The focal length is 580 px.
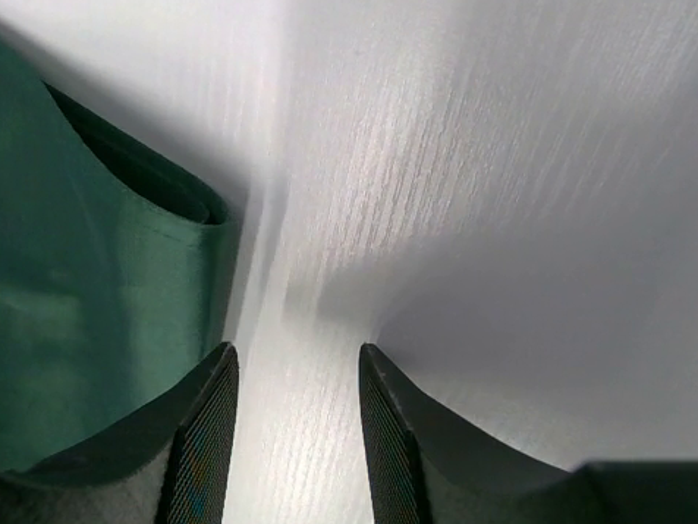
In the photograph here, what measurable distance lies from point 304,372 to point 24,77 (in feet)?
0.429

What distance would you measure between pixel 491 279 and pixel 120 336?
13.1 centimetres

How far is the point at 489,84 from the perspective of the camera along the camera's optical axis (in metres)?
0.111

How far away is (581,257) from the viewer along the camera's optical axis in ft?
0.370

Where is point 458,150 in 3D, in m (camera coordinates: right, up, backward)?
(0.022, 0.022, -0.119)

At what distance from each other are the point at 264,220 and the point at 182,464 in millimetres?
86

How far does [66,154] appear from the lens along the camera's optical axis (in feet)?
0.580

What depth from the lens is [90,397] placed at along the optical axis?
21.8 centimetres

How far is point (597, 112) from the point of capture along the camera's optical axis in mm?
103

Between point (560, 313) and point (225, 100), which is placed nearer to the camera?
point (560, 313)

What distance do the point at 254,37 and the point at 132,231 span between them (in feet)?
0.221

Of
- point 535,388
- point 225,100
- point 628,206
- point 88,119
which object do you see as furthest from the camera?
point 88,119

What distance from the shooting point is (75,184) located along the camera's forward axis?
17.9cm

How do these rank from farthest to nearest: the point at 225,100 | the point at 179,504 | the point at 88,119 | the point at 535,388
the point at 88,119 > the point at 225,100 > the point at 535,388 > the point at 179,504

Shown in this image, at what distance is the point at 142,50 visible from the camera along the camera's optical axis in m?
0.158

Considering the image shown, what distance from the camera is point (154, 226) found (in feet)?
0.523

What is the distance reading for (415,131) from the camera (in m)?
0.123

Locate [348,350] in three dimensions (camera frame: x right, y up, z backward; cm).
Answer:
(0.0, -2.4, -15.4)

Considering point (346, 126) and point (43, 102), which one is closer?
point (346, 126)

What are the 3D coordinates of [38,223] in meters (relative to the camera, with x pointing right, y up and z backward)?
(-0.112, 0.014, -0.199)

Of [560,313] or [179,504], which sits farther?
[560,313]

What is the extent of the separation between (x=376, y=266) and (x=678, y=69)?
7.1 cm

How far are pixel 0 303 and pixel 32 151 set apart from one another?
3.09 inches
